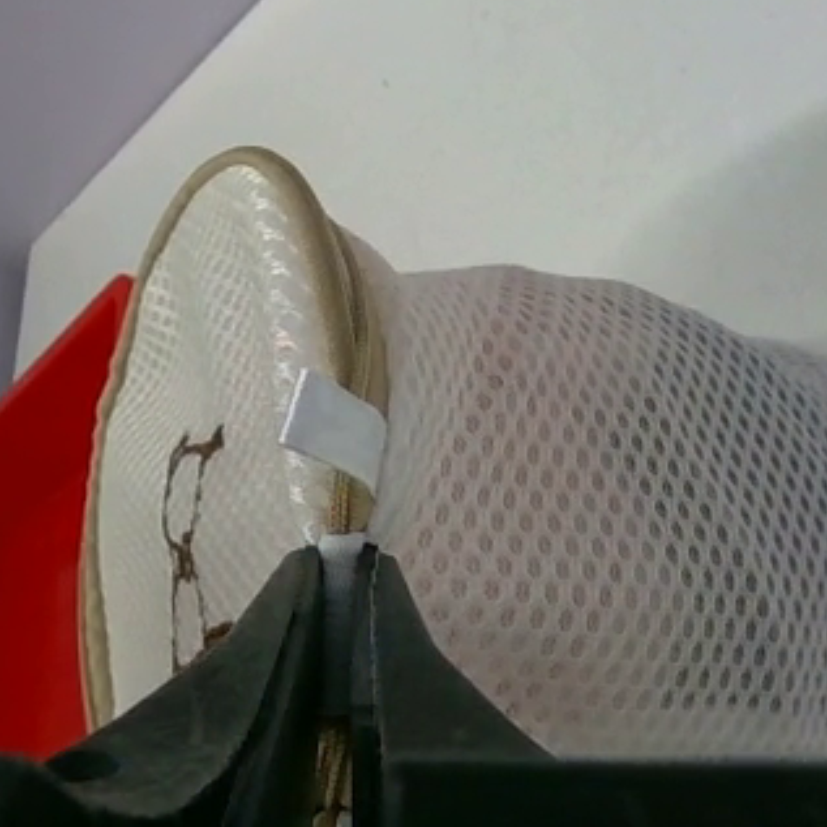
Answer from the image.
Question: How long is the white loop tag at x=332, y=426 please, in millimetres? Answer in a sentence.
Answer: The estimated length of the white loop tag at x=332, y=426 is 15 mm.

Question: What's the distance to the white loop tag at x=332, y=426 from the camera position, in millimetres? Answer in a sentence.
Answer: Along the camera's viewing axis, the white loop tag at x=332, y=426 is 143 mm out.

